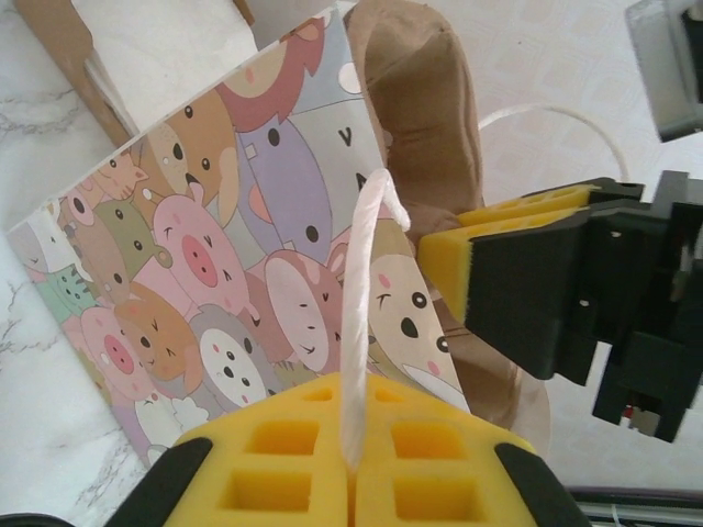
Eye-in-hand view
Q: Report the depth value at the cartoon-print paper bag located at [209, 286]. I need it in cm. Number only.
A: 18
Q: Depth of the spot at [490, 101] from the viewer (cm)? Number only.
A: 47
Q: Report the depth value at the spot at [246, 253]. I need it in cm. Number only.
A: 16
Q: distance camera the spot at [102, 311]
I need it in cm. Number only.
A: 24
